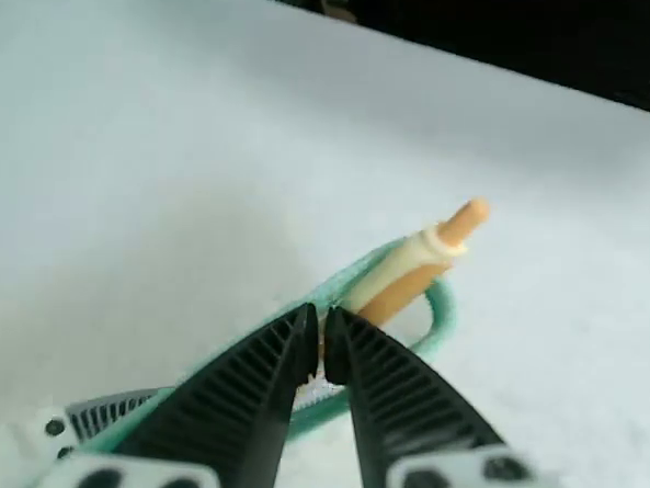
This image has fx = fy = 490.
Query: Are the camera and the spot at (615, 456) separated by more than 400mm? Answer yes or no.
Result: No.
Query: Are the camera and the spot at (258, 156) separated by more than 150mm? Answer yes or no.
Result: Yes.
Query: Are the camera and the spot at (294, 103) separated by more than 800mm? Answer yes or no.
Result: No.
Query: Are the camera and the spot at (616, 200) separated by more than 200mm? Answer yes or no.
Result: Yes.
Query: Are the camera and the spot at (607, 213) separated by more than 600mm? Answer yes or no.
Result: No.
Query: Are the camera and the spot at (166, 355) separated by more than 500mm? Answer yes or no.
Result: No.
